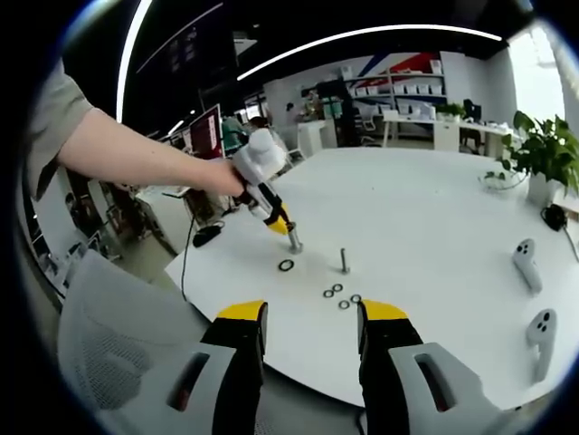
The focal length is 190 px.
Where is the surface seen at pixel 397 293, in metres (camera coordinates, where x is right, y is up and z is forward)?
(0.157, -0.126, 0.278)

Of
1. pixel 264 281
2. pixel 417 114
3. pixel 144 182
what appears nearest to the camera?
pixel 144 182

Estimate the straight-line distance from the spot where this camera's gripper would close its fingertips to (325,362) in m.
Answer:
0.169

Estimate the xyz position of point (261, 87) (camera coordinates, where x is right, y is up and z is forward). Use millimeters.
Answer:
(-1419, 4288, 5130)

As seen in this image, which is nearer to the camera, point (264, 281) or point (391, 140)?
point (264, 281)

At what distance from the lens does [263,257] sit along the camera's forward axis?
1.445ft

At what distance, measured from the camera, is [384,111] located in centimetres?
235.7

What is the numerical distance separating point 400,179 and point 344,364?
625 mm

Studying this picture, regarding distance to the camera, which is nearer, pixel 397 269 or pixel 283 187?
pixel 397 269

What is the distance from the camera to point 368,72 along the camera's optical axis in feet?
13.051

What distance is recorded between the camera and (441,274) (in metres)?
0.277

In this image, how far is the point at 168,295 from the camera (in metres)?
0.380

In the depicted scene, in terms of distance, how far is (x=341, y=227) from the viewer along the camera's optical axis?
47.6 centimetres

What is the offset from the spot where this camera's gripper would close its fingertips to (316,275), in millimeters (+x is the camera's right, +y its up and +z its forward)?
(12, -56, 232)

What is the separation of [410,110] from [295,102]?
339.8 cm

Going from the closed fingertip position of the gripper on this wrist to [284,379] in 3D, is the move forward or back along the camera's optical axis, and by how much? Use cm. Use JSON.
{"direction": "forward", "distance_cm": 7.2}

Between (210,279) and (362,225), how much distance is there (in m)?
0.397

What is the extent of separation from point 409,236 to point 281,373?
37.0cm

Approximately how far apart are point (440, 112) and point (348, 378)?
3564 millimetres

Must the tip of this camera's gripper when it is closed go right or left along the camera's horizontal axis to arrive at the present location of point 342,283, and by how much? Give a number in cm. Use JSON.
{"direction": "right", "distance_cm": 5.8}

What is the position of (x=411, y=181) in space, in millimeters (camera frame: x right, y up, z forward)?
(381, 130, 600)

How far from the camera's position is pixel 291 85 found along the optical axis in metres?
5.021

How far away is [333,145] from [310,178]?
3.432 metres

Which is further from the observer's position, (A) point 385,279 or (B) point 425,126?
(B) point 425,126

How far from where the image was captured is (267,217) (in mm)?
334

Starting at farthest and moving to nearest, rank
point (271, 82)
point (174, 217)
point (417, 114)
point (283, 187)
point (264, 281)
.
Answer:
point (271, 82)
point (417, 114)
point (174, 217)
point (283, 187)
point (264, 281)

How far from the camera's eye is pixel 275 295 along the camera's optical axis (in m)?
0.337
